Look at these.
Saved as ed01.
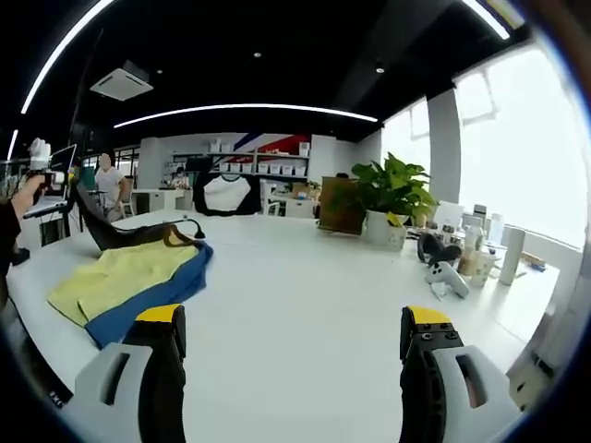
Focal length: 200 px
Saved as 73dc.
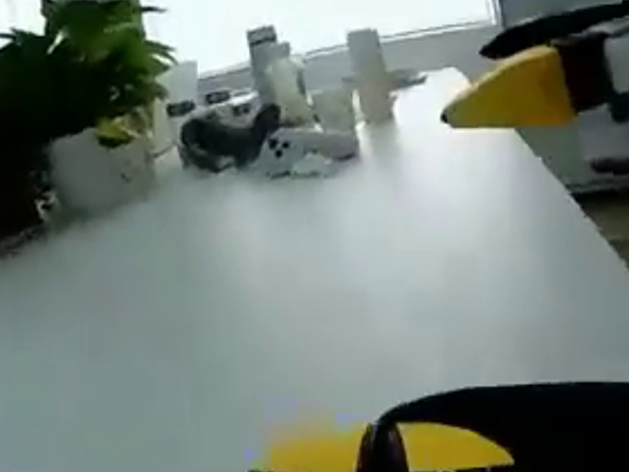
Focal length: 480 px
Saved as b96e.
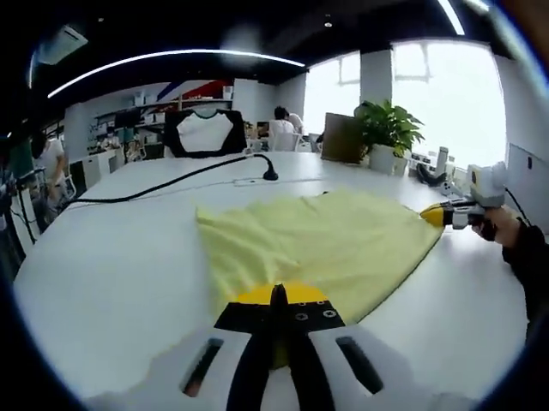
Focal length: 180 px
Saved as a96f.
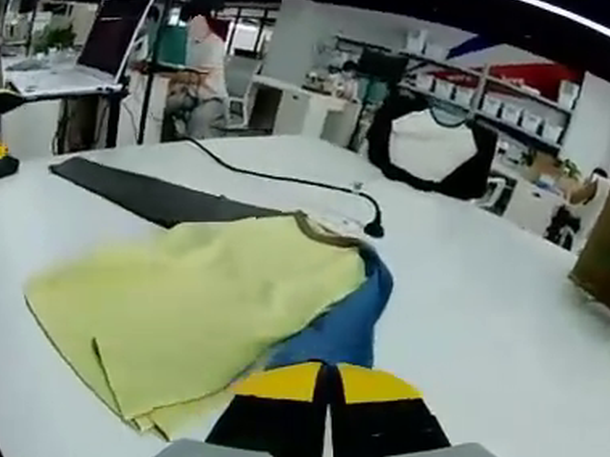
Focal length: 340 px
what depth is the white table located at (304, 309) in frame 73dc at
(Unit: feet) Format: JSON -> {"value_ft": 1}
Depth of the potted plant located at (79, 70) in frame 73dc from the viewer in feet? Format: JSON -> {"value_ft": 2}
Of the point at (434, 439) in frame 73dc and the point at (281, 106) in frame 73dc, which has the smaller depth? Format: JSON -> {"value": "point at (434, 439) in frame 73dc"}
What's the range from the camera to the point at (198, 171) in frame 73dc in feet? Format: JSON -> {"value_ft": 3}
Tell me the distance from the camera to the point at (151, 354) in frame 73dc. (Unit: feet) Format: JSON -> {"value_ft": 1}
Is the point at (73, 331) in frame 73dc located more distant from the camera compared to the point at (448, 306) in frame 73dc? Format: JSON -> {"value": true}
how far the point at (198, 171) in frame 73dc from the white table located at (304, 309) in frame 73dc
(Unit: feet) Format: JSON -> {"value_ft": 2}
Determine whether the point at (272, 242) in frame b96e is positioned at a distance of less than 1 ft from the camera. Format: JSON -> {"value": true}
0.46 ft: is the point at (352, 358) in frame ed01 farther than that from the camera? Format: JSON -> {"value": true}
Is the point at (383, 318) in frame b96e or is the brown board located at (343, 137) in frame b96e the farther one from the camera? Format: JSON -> {"value": "brown board located at (343, 137) in frame b96e"}
